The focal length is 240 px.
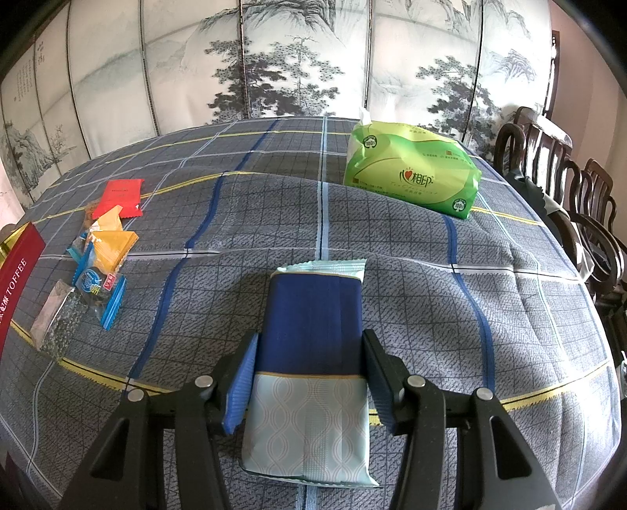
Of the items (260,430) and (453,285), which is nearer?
(260,430)

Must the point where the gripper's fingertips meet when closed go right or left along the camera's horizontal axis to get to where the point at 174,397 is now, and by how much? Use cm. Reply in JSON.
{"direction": "left", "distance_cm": 4.8}

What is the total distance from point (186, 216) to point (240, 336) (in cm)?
14.0

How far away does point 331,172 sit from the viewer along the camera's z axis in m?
0.259

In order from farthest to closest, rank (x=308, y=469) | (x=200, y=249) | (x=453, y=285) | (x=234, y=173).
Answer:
(x=234, y=173)
(x=200, y=249)
(x=453, y=285)
(x=308, y=469)

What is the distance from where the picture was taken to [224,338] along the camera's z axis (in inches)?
4.91

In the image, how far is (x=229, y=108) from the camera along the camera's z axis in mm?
778

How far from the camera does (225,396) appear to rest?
0.067 m

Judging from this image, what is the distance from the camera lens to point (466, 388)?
102mm

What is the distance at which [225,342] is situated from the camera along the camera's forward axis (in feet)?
0.403

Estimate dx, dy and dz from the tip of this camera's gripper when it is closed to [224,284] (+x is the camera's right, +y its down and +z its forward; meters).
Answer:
(-0.055, -0.029, 0.020)

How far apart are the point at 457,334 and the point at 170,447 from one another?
6.83 inches

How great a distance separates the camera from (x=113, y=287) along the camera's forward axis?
0.137 m

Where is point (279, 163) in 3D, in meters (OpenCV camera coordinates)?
(-0.036, -0.133, 0.274)

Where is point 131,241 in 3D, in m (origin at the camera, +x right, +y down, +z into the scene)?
(-0.136, -0.024, 0.148)

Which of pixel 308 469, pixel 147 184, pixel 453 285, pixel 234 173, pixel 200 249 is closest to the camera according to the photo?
pixel 308 469

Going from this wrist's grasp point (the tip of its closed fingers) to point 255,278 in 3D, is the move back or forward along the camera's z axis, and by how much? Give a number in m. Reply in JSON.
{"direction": "forward", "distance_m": 0.023}

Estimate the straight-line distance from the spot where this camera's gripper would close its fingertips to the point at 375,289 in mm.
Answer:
52

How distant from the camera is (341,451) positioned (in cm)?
7.6

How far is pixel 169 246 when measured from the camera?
0.175 meters

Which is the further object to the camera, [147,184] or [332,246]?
[147,184]

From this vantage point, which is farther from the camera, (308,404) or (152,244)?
(152,244)

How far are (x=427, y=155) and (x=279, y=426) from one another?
0.235 meters

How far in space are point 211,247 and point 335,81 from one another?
36.81 inches

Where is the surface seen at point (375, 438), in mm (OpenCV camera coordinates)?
(32, 79, 92)

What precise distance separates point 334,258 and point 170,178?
253mm

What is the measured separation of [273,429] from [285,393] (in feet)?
0.055
